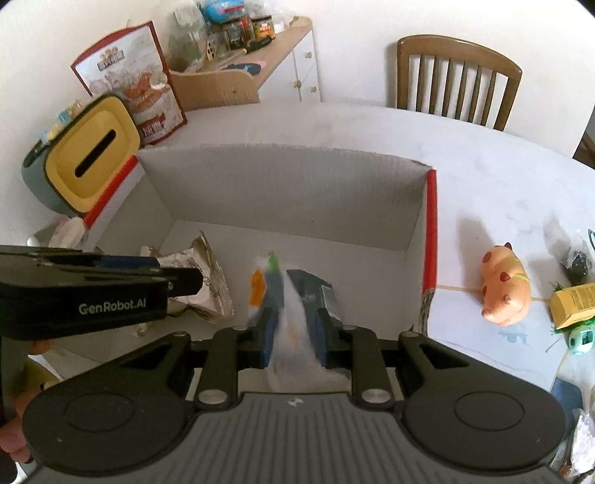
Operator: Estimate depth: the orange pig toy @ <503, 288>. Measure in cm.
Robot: 18.1 centimetres
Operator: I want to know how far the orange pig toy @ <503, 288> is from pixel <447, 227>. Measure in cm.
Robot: 10.5 centimetres
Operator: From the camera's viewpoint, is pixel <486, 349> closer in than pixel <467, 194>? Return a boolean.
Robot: true
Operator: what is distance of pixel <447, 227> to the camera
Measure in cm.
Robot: 26.9 centimetres
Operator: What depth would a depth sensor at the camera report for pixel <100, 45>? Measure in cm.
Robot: 28.0 centimetres
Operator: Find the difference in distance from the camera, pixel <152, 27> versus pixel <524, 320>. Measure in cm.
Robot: 9.3 centimetres
